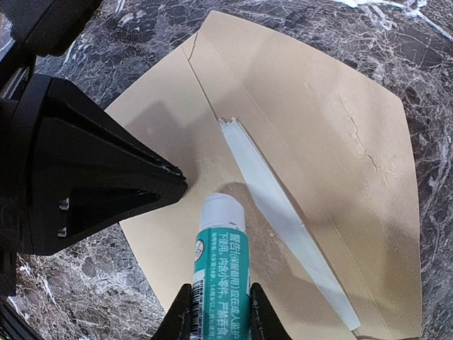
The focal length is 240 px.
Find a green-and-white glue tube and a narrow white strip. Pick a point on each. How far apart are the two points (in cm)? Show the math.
Green-and-white glue tube: at (221, 307), depth ≈ 7.3 cm
Narrow white strip: at (271, 200), depth ≈ 11.7 cm
Difference in the image plane ≈ 4.0 cm
Depth difference = 11.7 - 7.3 = 4.4 cm
Total distance = √(difference in the image plane² + depth difference²) = √(4.0² + 4.4²) = 5.9 cm
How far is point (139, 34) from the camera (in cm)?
15.7
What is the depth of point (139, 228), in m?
0.140
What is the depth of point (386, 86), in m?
0.104
